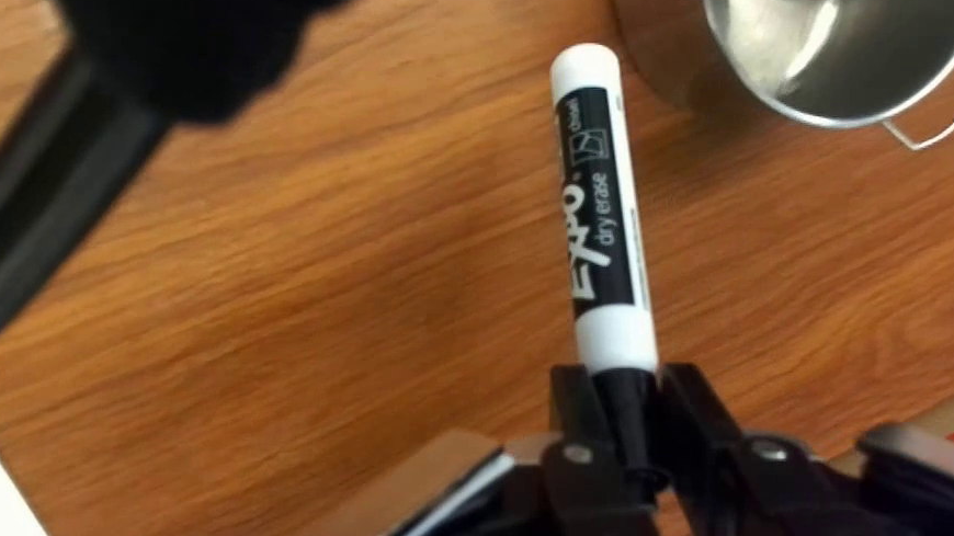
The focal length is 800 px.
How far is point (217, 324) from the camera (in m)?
0.259
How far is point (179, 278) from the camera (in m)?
0.253
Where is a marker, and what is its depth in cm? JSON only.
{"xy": [615, 340], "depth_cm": 16.4}
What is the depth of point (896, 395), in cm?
34.4
